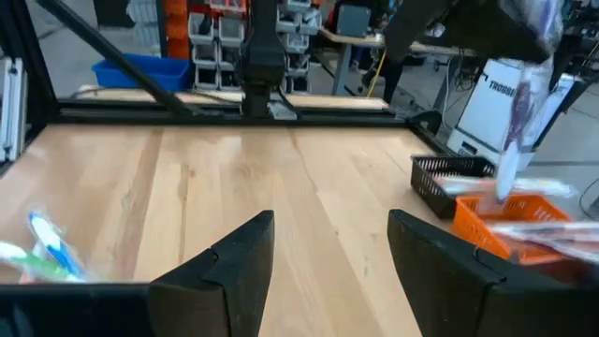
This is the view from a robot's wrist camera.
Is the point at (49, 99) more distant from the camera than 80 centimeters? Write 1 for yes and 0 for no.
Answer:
0
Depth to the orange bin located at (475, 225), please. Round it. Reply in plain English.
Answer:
From the lens, the orange bin located at (475, 225) is about 38 centimeters away.
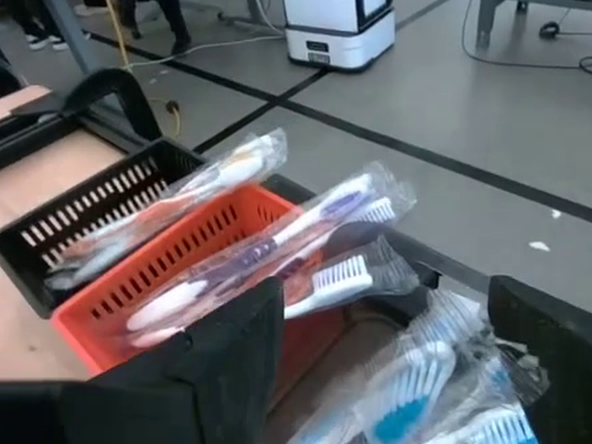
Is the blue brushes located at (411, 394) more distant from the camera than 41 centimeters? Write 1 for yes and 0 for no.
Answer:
0
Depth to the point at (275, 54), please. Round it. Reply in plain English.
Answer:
From the lens, the point at (275, 54) is about 266 centimeters away.
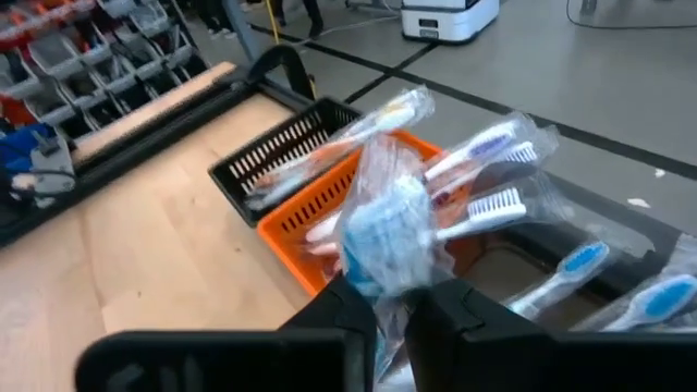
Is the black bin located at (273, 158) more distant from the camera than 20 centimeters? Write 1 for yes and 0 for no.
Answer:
1
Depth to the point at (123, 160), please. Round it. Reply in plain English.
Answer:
From the lens, the point at (123, 160) is about 48 centimeters away.
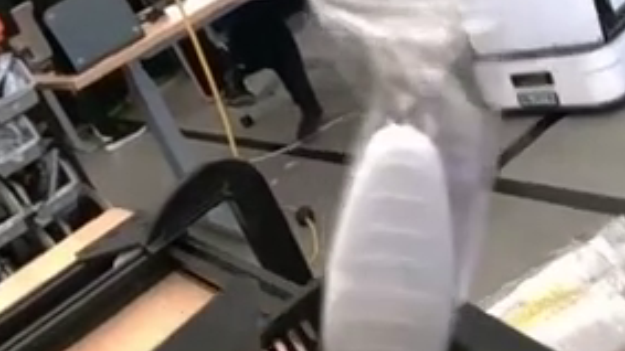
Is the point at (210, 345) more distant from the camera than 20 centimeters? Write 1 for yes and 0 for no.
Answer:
0
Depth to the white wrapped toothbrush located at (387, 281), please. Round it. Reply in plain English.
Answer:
From the lens, the white wrapped toothbrush located at (387, 281) is about 8 centimeters away.
